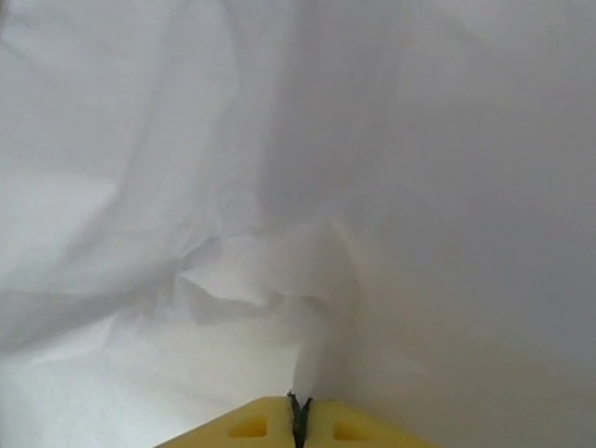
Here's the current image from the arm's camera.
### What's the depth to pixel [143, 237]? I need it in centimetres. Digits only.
12.9

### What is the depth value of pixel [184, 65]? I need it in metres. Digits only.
0.132

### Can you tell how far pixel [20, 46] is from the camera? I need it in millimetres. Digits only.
150

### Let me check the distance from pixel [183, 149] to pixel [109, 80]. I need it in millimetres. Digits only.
32

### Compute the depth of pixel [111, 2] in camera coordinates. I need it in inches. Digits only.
5.8

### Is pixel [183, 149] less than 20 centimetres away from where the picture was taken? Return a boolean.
true

